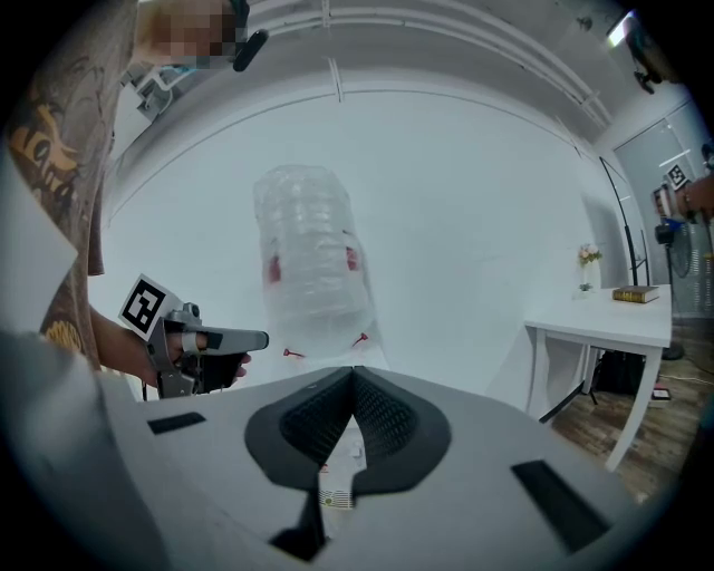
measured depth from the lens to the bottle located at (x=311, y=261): 14.1 in
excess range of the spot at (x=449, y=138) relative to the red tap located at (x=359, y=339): 7.9 in
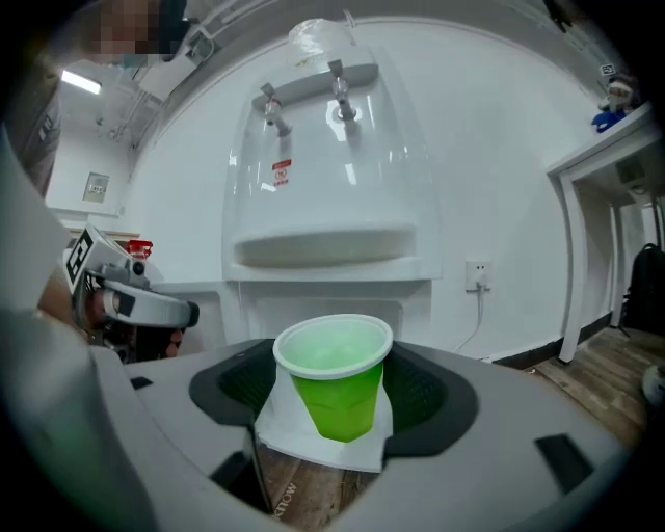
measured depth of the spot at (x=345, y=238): 5.7 in
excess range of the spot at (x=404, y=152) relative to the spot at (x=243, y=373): 4.1 in
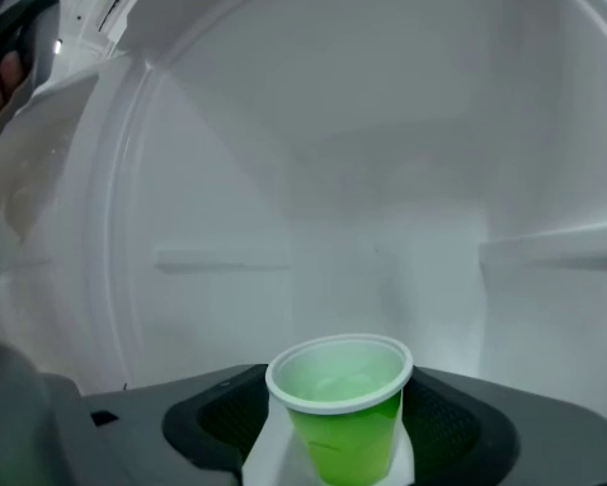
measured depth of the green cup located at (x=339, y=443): 2.0 in
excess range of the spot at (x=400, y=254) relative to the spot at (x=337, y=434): 4.5 in
